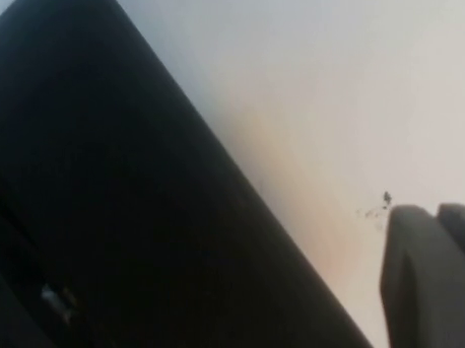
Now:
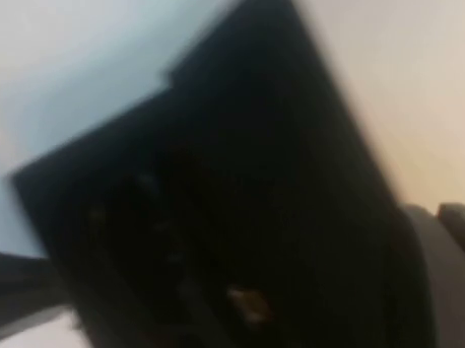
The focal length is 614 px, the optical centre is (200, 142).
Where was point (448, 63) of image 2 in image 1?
[268, 94]
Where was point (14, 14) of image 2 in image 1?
out of view
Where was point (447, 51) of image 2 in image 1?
[268, 84]
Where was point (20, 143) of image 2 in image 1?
out of view
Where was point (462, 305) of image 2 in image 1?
on the gripper
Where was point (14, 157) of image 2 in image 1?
out of view
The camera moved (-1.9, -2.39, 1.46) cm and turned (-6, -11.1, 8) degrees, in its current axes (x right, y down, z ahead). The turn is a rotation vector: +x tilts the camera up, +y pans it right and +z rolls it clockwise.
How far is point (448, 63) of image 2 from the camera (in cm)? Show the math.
In image 1: (268, 94)
Lens distortion: small
Corrected for the turn = (268, 94) rotated by (6, 11.1, -8) degrees = (382, 7)
Disparity in x = 382 - 448 = -66 px
Pixels from centre = 382 - 200 = 182 px
Depth = (focal length · move right - pixels from centre · move ahead) / disparity = (614 · (-1.9) - 182 · 1.46) / (-66) = (-1166.6 - 265.72) / (-66) = -1432.32 / (-66) = 21.7 cm
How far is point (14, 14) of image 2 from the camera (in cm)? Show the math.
In image 1: out of view, so can't triangulate
Depth by eye ≈ 26.7 cm
